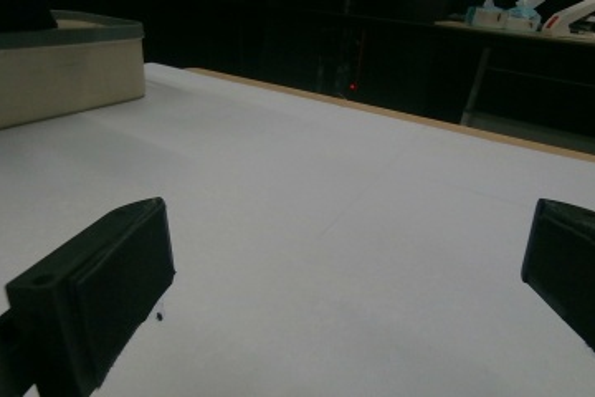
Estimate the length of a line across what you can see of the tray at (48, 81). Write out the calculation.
Physical span ≈ 8.3 cm
Opposite edges: (44, 31), (62, 115)
Apparent span = sqrt((62 - 44)^2 + (115 - 31)^2) = 86 px
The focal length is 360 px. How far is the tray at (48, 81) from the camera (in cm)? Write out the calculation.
Depth = focal length * physical span / apparent span = 360 * 8.3 / 86 = 34.7 cm
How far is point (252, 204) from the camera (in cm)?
27.0
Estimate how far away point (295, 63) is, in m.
1.67
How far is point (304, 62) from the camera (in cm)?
170.0
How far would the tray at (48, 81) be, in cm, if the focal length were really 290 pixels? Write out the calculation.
Depth = focal length * physical span / apparent span = 290 * 8.3 / 86 = 28.0 cm
